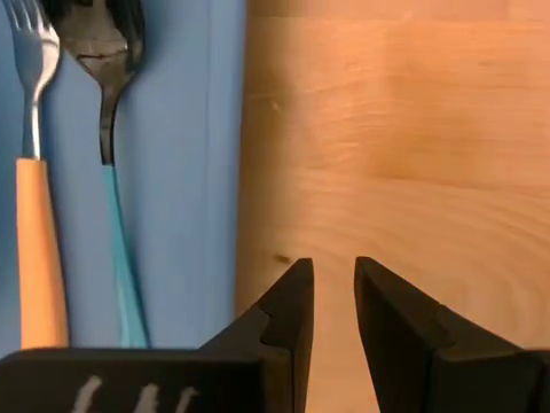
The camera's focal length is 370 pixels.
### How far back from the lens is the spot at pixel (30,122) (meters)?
Approximately 0.154 meters.

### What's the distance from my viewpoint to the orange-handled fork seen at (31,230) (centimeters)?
About 15.9 centimeters.

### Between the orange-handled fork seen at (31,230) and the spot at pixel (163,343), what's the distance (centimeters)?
The distance is about 7.2 centimeters.

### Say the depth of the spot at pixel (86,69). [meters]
0.140 meters from the camera.

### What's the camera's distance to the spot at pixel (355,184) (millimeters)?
It's roughly 121 millimeters from the lens.

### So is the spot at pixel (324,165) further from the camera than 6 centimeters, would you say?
Yes

